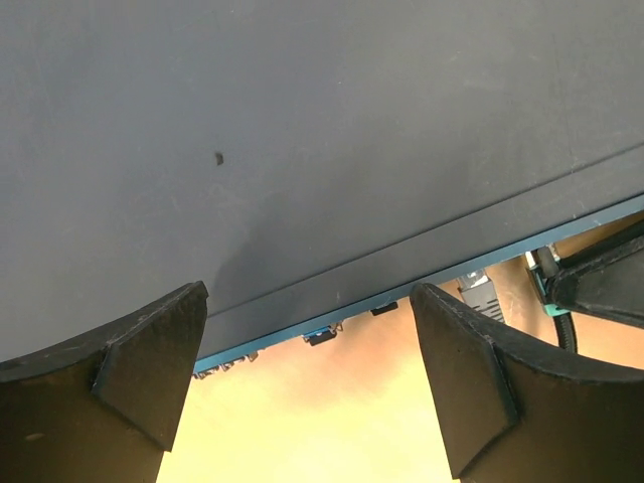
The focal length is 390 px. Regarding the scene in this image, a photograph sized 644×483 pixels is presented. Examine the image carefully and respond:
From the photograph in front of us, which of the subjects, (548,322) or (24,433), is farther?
(548,322)

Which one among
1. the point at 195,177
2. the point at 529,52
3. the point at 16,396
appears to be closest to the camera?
the point at 16,396

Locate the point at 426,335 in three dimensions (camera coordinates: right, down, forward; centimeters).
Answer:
(3.5, 3.0, 13.6)

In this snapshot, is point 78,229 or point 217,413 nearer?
point 78,229

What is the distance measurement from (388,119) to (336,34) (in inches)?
1.46

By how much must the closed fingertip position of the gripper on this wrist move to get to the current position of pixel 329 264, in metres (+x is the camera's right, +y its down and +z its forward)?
(0.008, -0.010, 0.004)

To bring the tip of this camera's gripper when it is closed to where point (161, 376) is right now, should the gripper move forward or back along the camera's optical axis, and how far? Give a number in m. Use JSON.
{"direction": "back", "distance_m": 0.038}

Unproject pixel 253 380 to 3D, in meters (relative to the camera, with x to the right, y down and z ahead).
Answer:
(-0.038, 0.072, 0.211)

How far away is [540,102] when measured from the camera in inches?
5.28

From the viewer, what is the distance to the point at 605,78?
130 millimetres

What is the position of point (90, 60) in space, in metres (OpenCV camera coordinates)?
(-0.100, -0.079, 0.165)

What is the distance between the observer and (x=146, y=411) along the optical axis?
0.102 meters

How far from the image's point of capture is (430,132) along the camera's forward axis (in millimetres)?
142

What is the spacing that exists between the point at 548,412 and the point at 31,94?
0.722 ft

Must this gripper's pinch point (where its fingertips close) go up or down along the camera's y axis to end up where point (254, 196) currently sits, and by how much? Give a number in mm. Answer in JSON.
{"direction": "up", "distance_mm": 36}

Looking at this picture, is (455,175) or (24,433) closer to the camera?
(24,433)

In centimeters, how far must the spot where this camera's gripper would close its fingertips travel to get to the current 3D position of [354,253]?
2.2

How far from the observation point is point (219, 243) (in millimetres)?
162

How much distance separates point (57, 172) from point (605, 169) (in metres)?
0.218

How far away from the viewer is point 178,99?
6.27 inches

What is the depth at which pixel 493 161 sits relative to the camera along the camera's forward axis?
0.456 ft

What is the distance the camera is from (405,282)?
149 mm

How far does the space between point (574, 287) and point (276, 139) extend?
12.4 cm

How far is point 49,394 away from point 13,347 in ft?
0.527

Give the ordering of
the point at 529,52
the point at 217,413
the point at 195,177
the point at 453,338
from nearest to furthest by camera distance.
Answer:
the point at 453,338
the point at 529,52
the point at 195,177
the point at 217,413

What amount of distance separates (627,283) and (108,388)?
0.528 feet

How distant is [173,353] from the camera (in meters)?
0.120
